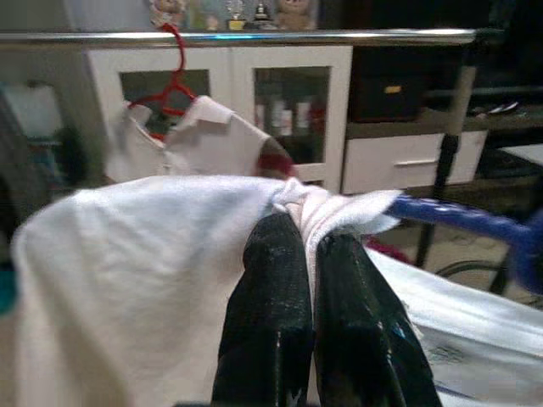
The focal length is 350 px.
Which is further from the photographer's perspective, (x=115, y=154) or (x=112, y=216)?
(x=115, y=154)

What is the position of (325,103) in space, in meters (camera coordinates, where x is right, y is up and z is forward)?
(0.150, 0.304, 1.060)

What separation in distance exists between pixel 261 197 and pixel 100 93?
0.937 metres

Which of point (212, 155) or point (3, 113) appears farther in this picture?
point (3, 113)

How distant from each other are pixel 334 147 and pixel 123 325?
3.371 ft

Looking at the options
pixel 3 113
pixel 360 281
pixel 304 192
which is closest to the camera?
pixel 360 281

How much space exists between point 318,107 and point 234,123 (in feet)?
2.304

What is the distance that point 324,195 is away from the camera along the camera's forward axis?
0.310 ft

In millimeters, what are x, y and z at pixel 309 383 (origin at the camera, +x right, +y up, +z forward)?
(6, -35, 67)

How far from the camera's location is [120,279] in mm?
126

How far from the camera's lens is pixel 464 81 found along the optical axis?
0.586 m

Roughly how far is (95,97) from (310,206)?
0.992 meters

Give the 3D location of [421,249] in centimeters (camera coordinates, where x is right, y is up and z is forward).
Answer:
(30.4, -10.0, 72.7)

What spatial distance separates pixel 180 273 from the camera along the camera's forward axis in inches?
4.69

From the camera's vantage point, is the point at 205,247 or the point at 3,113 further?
the point at 3,113

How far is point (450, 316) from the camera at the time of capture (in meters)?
0.120

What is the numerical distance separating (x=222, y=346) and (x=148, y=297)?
0.073 m

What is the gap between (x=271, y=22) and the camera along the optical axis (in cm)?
116.9

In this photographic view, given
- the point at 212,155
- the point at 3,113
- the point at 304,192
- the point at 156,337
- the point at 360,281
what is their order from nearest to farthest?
the point at 360,281 → the point at 304,192 → the point at 156,337 → the point at 212,155 → the point at 3,113

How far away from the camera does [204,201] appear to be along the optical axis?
10.8cm

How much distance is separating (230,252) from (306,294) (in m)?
0.049

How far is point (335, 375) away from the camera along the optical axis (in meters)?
0.062

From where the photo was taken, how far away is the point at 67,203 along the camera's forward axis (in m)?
0.129
